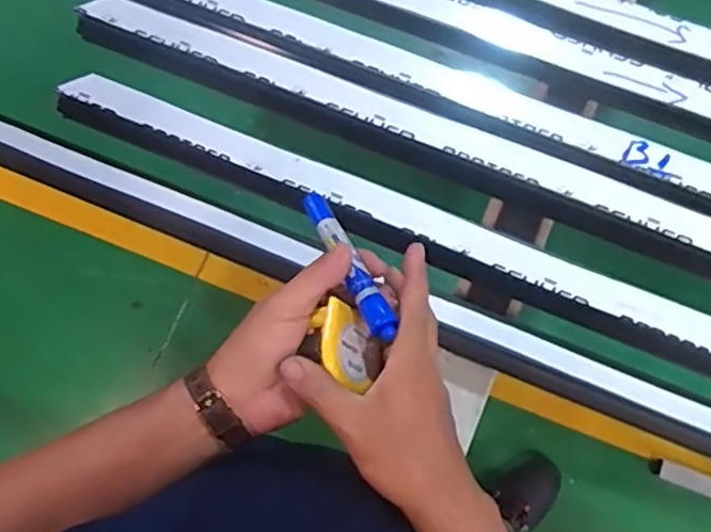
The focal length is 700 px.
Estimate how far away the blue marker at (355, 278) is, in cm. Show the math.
Edge pixels: (307, 192), (393, 340)
Real size across the line of sight ≈ 12.4 cm
Apparent size = √((393 - 307)² + (340 - 192)²) = 171 px
Distance = focal length · real size / apparent size = 700 · 12.4 / 171 = 50.8 cm
